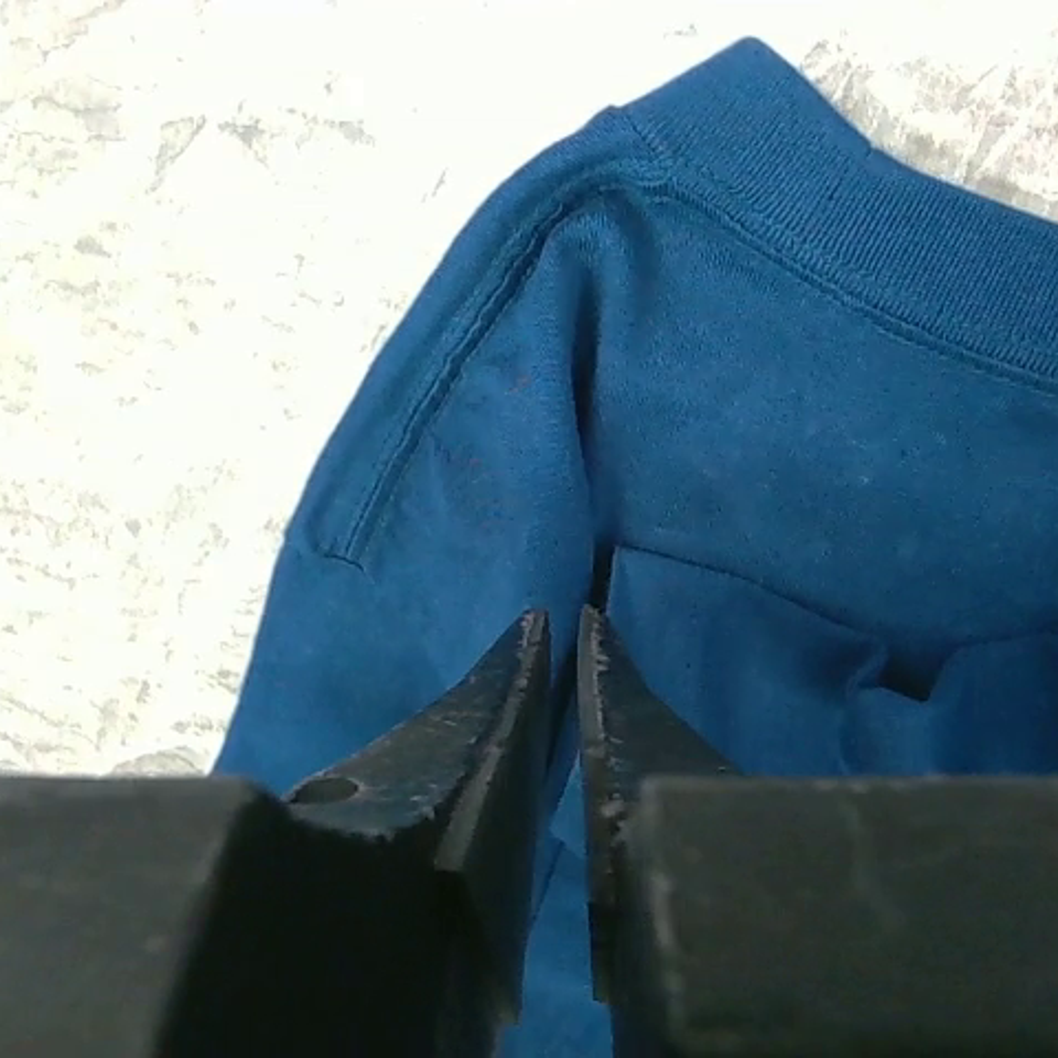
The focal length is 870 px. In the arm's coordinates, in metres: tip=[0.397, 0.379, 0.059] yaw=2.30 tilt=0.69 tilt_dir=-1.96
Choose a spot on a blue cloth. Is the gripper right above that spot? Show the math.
Blue cloth: pixel (911, 457)
Where the gripper would land: (618, 578)
Offset right in the picture ≈ 0.054 m
Offset up in the picture ≈ 0.027 m
Picture right, in the arm's axes = (cos(yaw), sin(yaw)) = (cos(2.30), sin(2.30)) = (-0.666, 0.746)
Picture up, in the arm's axes = (-sin(yaw), cos(yaw)) = (-0.746, -0.666)
Move = offset right × picture right + offset up × picture up = 0.054 × (-0.666, 0.746) + 0.027 × (-0.746, -0.666) = (-0.056, 0.022) m
Goal = tip + move = (0.397, 0.379) + (-0.056, 0.022) = (0.341, 0.401) m
Length of the move = √((-0.056)² + 0.022²) = 0.060 m
Lined up (within 0.02 m)? 0.060 ≥ 0.02, so no
